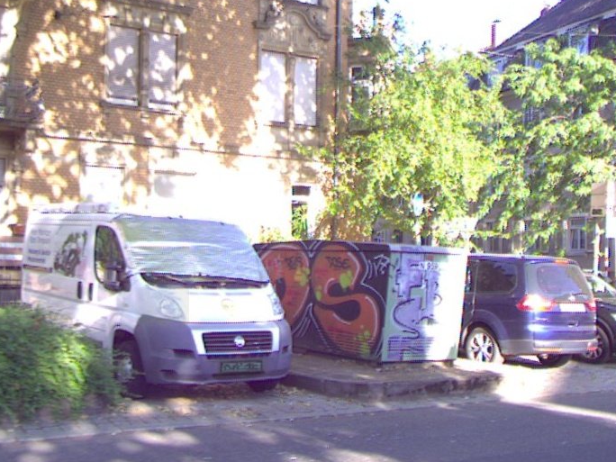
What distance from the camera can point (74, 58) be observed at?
22592 millimetres

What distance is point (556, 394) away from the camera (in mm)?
11032

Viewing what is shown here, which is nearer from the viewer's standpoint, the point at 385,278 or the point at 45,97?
the point at 385,278

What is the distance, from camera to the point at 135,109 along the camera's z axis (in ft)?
77.1

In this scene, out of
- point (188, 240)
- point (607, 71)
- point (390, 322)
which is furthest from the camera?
point (607, 71)

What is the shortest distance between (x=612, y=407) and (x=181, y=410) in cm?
473

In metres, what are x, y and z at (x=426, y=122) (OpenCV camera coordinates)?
(3.12, -2.80, 24.14)

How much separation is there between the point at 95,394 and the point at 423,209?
695 inches

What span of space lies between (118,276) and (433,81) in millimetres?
15948

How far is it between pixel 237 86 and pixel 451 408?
55.6 feet

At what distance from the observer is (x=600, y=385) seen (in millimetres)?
12184

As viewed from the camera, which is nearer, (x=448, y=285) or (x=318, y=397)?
(x=318, y=397)

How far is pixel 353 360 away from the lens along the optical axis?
11538 mm

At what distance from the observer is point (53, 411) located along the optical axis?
8544mm

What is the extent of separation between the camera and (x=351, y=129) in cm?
2466

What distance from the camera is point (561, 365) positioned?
13822mm

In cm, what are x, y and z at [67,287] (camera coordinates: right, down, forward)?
(-316, 72, 1142)

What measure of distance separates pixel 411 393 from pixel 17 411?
479cm

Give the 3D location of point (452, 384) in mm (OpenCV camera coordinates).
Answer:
(1795, 1857, 11255)

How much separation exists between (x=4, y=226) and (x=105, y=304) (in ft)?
33.4

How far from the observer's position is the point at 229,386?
35.6 ft

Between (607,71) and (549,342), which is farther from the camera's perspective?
(607,71)

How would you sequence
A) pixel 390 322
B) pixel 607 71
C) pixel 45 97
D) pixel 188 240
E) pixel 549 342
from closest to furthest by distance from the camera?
pixel 188 240
pixel 390 322
pixel 549 342
pixel 45 97
pixel 607 71
